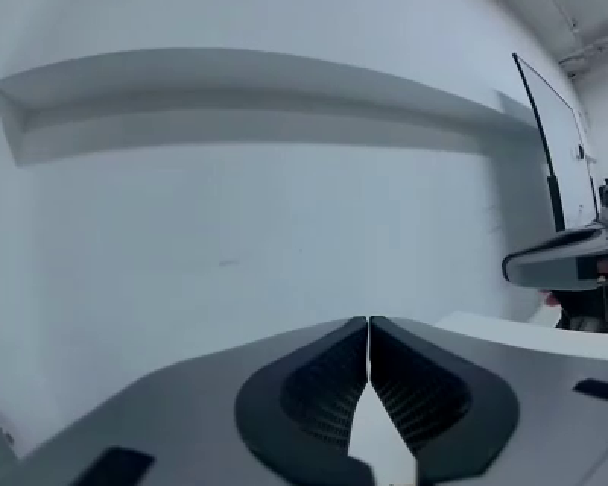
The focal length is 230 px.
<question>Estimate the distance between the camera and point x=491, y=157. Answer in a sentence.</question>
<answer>Point x=491, y=157 lies at roughly 33.0 inches from the camera.</answer>
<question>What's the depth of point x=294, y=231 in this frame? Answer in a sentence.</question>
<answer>Point x=294, y=231 is at a depth of 23.3 inches.</answer>
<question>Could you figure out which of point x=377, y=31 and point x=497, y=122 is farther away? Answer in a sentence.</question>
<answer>Comparing point x=377, y=31 with point x=497, y=122, the object at greater depth is point x=497, y=122.</answer>
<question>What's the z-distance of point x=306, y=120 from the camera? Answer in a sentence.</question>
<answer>The z-distance from the camera to point x=306, y=120 is 23.5 inches.</answer>
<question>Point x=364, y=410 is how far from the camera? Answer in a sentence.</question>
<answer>The scene depth at point x=364, y=410 is 15.4 inches.</answer>
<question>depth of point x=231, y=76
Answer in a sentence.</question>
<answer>The camera sees point x=231, y=76 at a depth of 18.8 inches.</answer>
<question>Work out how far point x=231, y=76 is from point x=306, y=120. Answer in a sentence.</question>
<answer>The Euclidean distance from point x=231, y=76 to point x=306, y=120 measures 9.1 inches.</answer>
